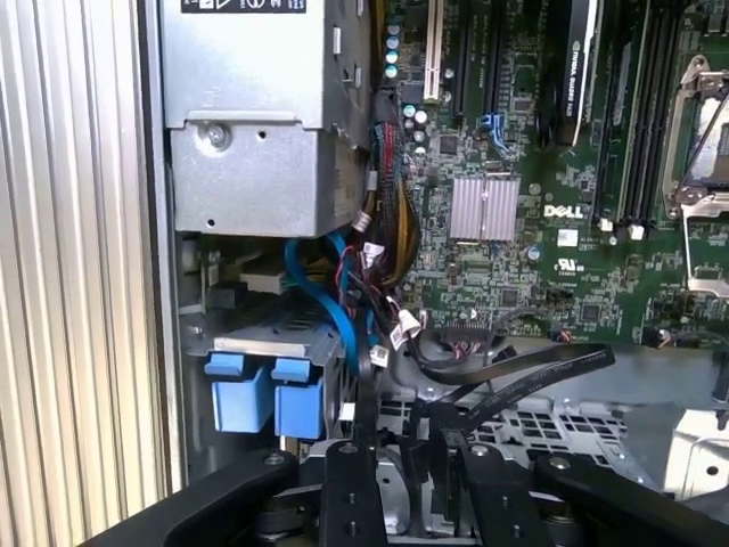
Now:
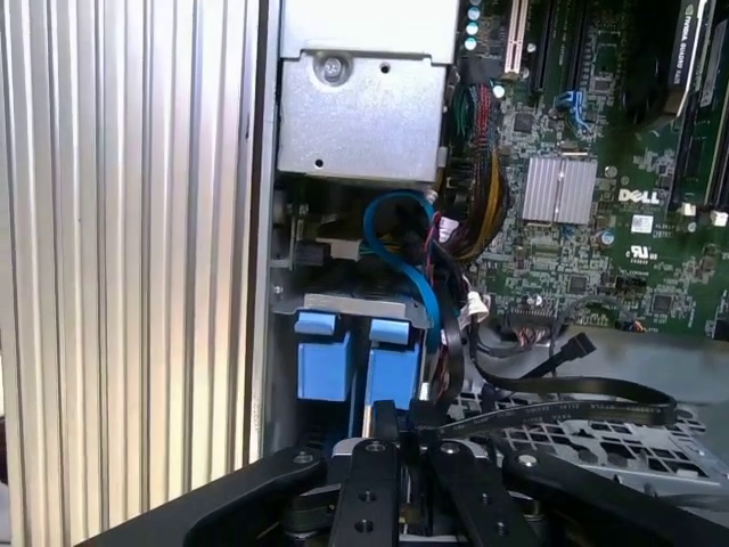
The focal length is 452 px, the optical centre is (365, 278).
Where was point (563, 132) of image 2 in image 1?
[487, 152]
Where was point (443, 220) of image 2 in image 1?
[369, 246]
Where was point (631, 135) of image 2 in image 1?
[552, 153]
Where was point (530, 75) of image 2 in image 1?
[451, 99]
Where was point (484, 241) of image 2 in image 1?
[403, 268]
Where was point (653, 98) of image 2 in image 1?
[552, 127]
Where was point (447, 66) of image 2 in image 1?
[317, 130]
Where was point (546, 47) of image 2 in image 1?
[463, 72]
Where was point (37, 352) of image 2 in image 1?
[11, 376]
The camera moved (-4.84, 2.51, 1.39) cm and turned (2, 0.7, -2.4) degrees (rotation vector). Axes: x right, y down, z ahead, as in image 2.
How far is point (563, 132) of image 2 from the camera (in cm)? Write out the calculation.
Match in image 1: (487, 152)
Lens distortion: small
Corrected for the turn = (487, 152) rotated by (-2, -0.7, 2.4) degrees = (485, 174)
Parallax in x = 485 - 563 = -78 px
Pixels from centre = 485 - 365 = 120 px
Depth = (focal length · move right - pixels from centre · move ahead) / parallax = (452 · (-4.84) - 120 · 1.39) / (-78) = (-2187.68 - 166.8) / (-78) = -2354.48 / (-78) = 30.2 cm
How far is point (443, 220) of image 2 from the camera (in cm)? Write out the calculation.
Match in image 1: (369, 246)
Lens distortion: small
Corrected for the turn = (369, 246) rotated by (-2, -0.7, 2.4) degrees = (364, 262)
Parallax in x = 364 - 443 = -79 px
Pixels from centre = 364 - 365 = -1 px
Depth = (focal length · move right - pixels from centre · move ahead) / parallax = (452 · (-4.84) - (-1) · 1.39) / (-79) = (-2187.68 - (-1.39)) / (-79) = -2186.29 / (-79) = 27.7 cm
